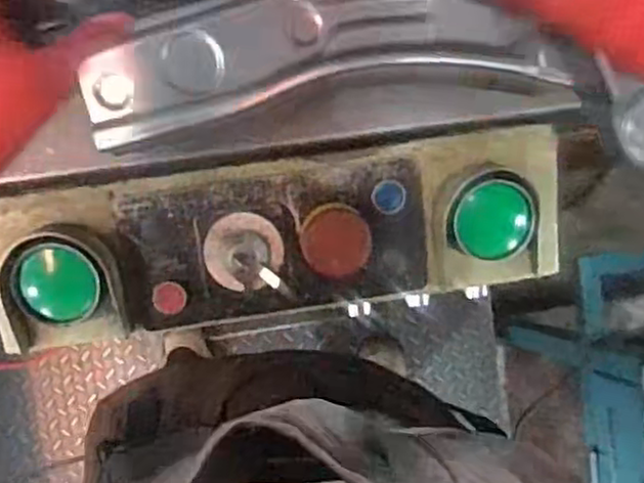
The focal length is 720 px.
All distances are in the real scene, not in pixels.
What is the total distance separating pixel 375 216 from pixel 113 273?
23.1cm

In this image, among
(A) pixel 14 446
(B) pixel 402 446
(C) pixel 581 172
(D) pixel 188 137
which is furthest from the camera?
(C) pixel 581 172

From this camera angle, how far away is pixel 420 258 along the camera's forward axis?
2.116ft

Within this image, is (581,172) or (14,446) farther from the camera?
(581,172)

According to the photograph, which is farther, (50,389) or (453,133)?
(50,389)

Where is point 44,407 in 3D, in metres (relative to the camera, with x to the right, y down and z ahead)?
(-0.525, 0.316, 1.339)

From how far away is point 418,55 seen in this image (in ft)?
1.747

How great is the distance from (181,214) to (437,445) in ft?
1.230

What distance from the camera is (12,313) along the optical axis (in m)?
0.607

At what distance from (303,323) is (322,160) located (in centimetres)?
78.6

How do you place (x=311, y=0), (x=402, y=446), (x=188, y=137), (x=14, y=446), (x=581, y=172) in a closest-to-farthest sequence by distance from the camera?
(x=402, y=446), (x=311, y=0), (x=188, y=137), (x=14, y=446), (x=581, y=172)

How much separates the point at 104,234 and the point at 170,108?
0.147 metres

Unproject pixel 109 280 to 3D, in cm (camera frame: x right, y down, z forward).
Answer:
(-18.3, 3.5, 62.1)

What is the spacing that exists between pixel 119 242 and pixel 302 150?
0.175 meters

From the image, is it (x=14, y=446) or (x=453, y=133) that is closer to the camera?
(x=453, y=133)

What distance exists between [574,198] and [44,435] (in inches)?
48.25

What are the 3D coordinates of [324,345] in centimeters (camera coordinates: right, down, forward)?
(0.4, 20.1, 137.4)

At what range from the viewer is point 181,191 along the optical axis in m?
0.623

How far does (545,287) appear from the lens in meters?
1.566

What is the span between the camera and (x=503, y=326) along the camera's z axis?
165.2 centimetres

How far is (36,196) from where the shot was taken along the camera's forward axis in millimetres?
615

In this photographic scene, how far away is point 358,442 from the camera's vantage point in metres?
0.311

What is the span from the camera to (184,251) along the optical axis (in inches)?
24.79
